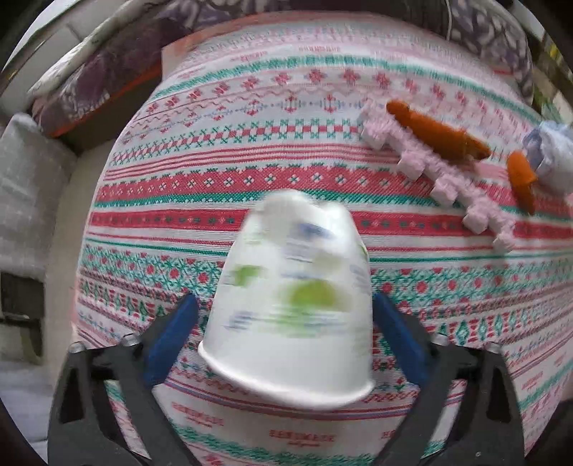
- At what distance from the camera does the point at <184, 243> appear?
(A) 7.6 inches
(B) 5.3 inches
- (B) 5.3 inches
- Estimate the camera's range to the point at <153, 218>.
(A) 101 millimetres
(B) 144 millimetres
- (B) 144 millimetres
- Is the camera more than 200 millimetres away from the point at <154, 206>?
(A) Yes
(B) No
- (B) No
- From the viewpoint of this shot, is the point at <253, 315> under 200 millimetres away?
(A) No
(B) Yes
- (B) Yes
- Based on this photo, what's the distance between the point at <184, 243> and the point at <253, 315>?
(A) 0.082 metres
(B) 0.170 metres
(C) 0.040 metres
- (A) 0.082 metres
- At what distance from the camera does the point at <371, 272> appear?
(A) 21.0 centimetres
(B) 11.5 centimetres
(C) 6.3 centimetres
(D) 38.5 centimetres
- (B) 11.5 centimetres
